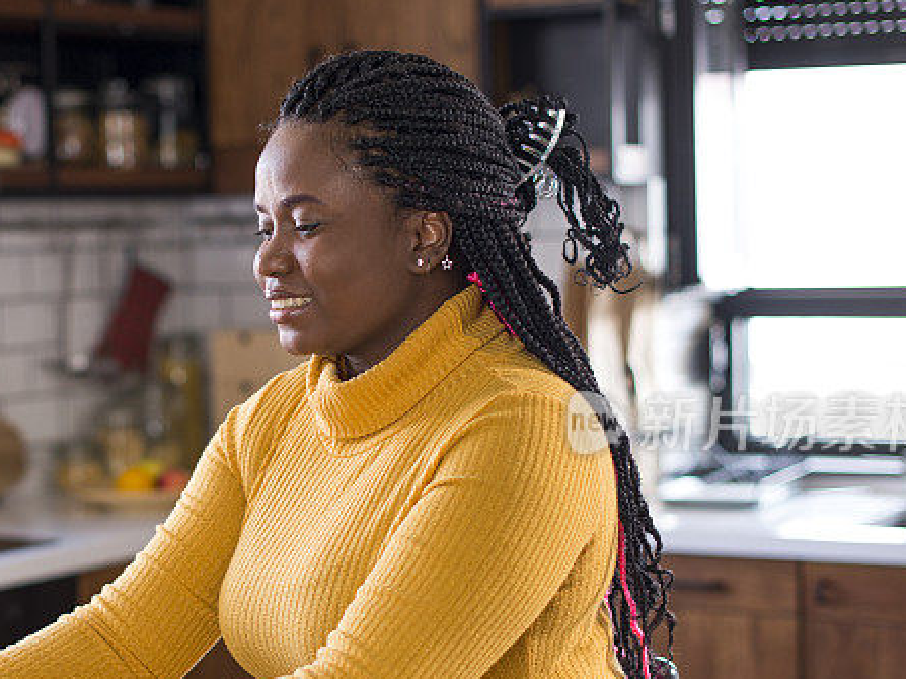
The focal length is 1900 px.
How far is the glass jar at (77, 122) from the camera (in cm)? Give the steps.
Edges: (74, 88), (74, 165)
Actual size ≈ 16.4 cm
Size in the image = 165 - 88 = 77 px
Distance = focal length * actual size / size in the image = 1900 * 16.4 / 77 = 404.7 cm
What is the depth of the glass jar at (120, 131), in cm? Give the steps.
Edges: (120, 78), (125, 171)
Actual size ≈ 20.3 cm
Size in the image = sqrt((125 - 120)^2 + (171 - 78)^2) = 93 px
Distance = focal length * actual size / size in the image = 1900 * 20.3 / 93 = 414.7 cm
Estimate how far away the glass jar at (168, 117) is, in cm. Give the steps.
Edges: (167, 75), (178, 170)
Actual size ≈ 21.4 cm
Size in the image = sqrt((178 - 167)^2 + (170 - 75)^2) = 96 px
Distance = focal length * actual size / size in the image = 1900 * 21.4 / 96 = 423.5 cm
